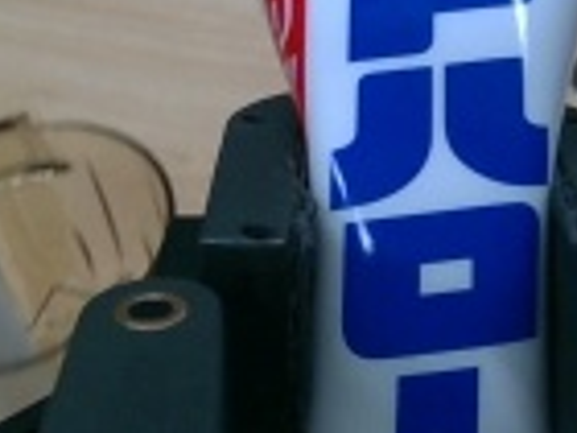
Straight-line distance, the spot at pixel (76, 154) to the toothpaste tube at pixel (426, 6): 170 millimeters.
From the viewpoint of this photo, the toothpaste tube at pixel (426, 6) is 83 millimeters away.
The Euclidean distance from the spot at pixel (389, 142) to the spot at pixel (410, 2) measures 14 millimeters.
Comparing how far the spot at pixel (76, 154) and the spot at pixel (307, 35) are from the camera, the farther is the spot at pixel (76, 154).
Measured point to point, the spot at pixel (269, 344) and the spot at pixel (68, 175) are 173 millimeters apart.
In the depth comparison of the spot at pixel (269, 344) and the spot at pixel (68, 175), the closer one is the spot at pixel (269, 344).
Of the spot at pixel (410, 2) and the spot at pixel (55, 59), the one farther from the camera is the spot at pixel (55, 59).
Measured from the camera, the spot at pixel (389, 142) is 84 millimeters away.
